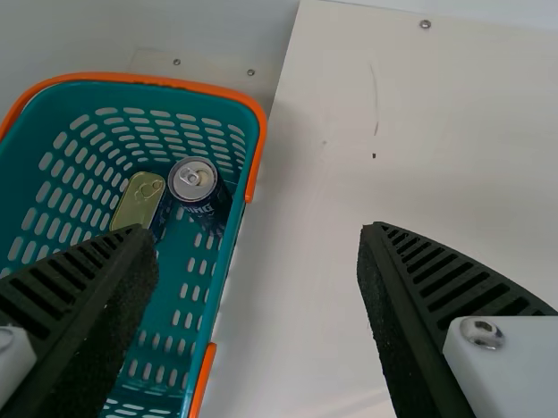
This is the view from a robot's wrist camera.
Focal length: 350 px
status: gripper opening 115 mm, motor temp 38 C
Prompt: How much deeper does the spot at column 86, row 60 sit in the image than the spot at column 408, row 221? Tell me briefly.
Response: Around 17.5 cm deeper.

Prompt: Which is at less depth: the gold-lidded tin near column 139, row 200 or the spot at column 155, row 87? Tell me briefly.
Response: The spot at column 155, row 87, it seems.

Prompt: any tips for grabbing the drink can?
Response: Come in from above and grip its sides gently so the thin metal doesn't dent, keeping the fingers clear of the basket rim and the tin next to it.

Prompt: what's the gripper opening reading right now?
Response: 115 mm

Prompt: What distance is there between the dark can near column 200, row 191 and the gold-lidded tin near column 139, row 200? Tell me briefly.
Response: Approximately 15.5 cm.

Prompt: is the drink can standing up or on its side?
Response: It's standing upright with its silver top facing up.

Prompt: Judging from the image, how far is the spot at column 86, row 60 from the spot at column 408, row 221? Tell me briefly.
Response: About 53.6 cm, straight-line.

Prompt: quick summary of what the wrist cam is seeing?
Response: The gripper's two dark ribbed fingers are over a white surface, with a teal orange-rimmed basket on the left holding a dark drink can and a gold-topped tin.

